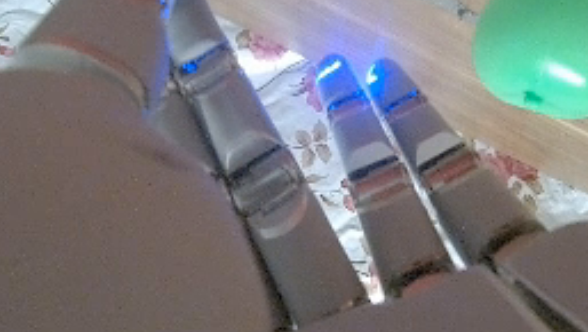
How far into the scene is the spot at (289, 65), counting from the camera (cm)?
Estimated at 59.5 cm.
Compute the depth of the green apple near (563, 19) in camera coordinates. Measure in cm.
It's 19.8 cm away.
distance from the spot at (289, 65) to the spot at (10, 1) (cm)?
Roughly 31.2 cm.
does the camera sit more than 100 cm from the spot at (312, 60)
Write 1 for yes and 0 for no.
0
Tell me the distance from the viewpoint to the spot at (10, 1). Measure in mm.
Approximately 592 mm.
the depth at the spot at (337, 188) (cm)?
56.9 cm.
